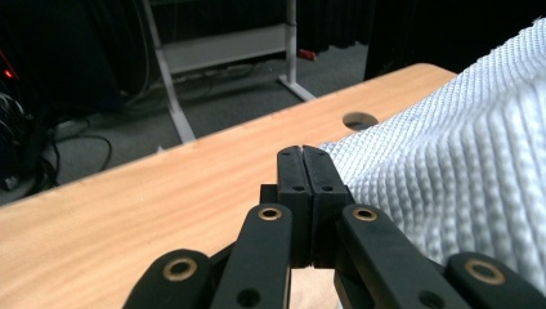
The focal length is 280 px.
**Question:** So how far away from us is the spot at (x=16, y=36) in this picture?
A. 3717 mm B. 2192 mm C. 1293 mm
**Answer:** C. 1293 mm

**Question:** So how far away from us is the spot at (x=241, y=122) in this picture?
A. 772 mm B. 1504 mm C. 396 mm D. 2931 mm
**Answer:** B. 1504 mm

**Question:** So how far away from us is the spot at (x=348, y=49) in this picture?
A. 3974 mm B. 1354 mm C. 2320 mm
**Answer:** C. 2320 mm

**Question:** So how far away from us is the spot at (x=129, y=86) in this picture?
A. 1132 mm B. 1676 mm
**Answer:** B. 1676 mm

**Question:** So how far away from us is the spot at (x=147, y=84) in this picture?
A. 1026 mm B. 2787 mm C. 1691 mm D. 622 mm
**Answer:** C. 1691 mm

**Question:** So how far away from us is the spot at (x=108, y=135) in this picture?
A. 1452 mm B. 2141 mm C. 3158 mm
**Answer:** A. 1452 mm

